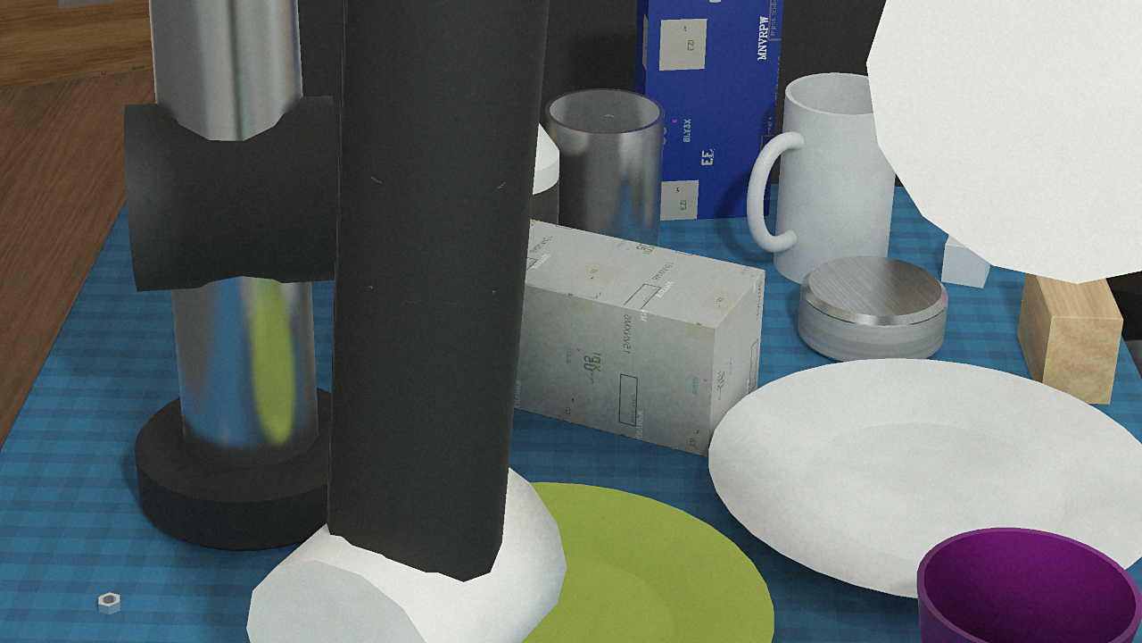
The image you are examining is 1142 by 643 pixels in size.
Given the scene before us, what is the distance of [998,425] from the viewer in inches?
43.40

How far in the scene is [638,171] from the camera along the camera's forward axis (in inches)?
47.85

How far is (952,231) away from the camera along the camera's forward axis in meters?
0.439

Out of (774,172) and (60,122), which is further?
(60,122)

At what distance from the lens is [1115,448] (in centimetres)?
106.9

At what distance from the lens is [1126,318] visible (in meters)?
2.580

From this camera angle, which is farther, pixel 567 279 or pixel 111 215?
pixel 111 215

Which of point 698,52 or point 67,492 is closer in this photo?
point 67,492

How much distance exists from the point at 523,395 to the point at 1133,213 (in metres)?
0.715

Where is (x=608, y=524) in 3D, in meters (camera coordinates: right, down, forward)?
(0.018, 0.100, 1.004)

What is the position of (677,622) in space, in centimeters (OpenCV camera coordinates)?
(4.9, 13.9, 94.5)

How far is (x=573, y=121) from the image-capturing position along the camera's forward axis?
1262 millimetres

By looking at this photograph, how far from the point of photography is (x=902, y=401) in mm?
1119

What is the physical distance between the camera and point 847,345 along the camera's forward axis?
116.1cm

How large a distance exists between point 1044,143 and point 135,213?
0.578 m

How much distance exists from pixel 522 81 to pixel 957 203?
0.217 metres

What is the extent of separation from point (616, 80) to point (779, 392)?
1.872 ft
